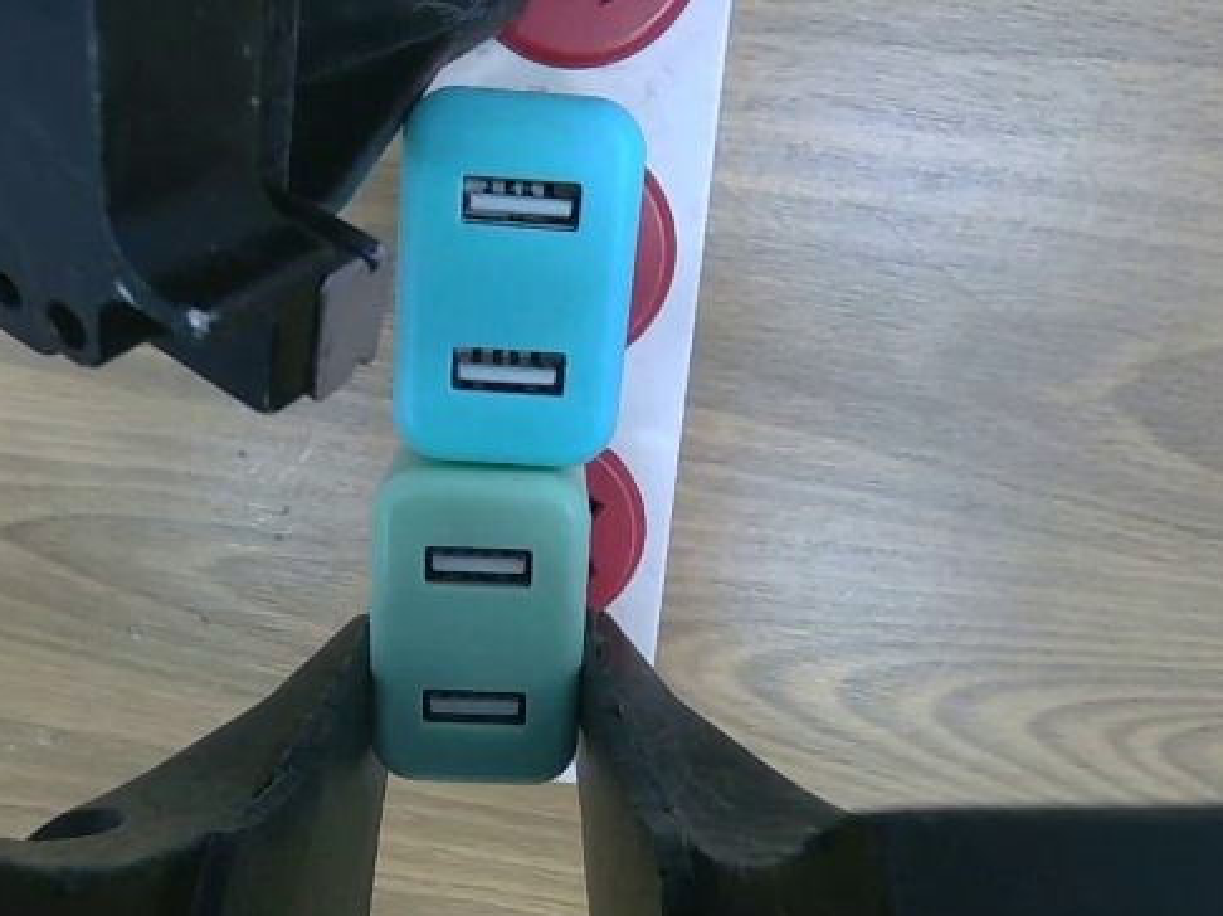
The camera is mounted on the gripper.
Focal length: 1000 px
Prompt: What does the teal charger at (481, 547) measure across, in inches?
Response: roughly 1.1in

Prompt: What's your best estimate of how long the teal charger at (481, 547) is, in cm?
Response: Maybe 4.1cm.

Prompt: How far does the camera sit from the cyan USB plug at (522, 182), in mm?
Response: Depth: 115mm.

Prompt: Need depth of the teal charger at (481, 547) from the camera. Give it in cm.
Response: 12.3cm.

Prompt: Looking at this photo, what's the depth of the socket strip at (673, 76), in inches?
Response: 5.8in or so.

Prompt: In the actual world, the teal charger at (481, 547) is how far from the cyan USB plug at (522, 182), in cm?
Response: My estimate is 4.4cm.

